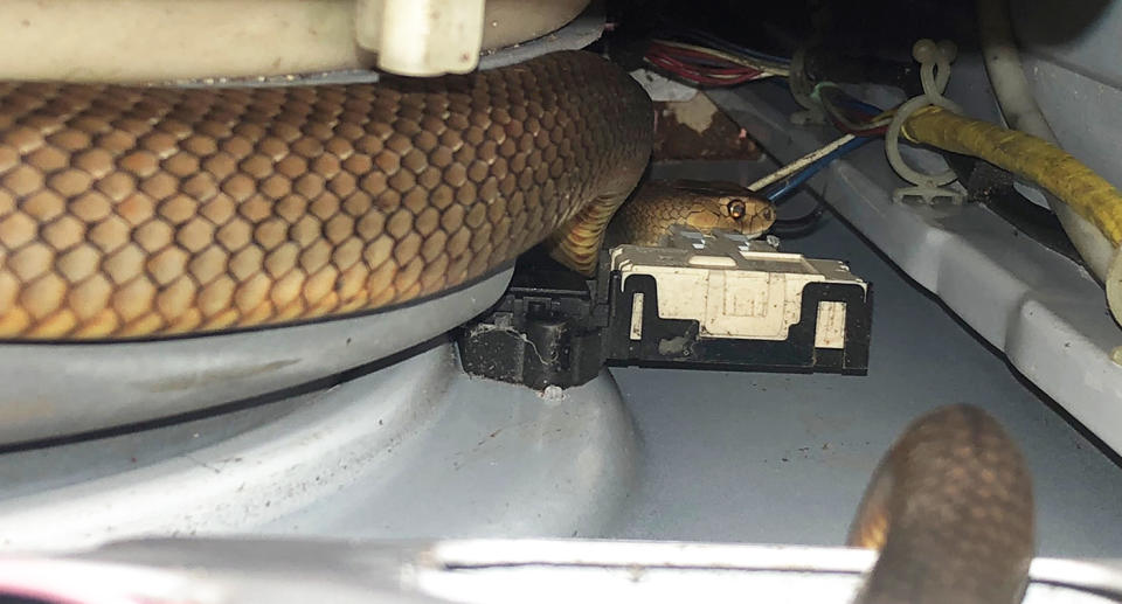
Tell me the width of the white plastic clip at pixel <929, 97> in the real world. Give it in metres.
0.018
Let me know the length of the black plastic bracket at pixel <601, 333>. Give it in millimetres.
92
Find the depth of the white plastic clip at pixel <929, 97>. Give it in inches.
17.4
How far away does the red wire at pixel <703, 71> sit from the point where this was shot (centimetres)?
56.5
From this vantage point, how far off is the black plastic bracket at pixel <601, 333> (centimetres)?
36.8
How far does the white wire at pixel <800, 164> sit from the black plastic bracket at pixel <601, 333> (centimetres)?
15.1
